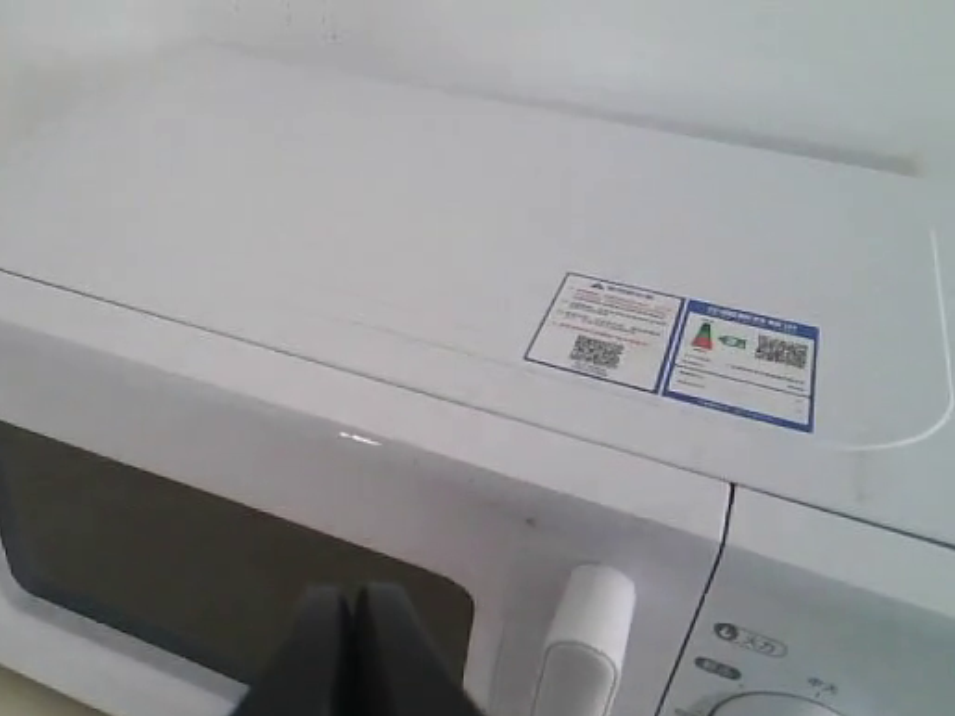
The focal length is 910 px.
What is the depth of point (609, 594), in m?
0.257
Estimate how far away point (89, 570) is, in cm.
42.4
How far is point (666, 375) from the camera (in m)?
0.304
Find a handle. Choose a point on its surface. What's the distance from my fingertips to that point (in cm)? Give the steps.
Where the fingertips would meet: pixel (357, 653), depth: about 12.0 cm
Handle: pixel (577, 677), depth: about 24.7 cm
Forward = object depth - fingertip depth = 24.7 - 12.0 = 12.7 cm
Right of the fingertips: about 5.9 cm
Down from the fingertips: about 4.0 cm
Straight-line distance = sqrt(forward^2 + right^2 + down^2) = sqrt(12.7^2 + 5.9^2 + 4.0^2) = 14.6 cm
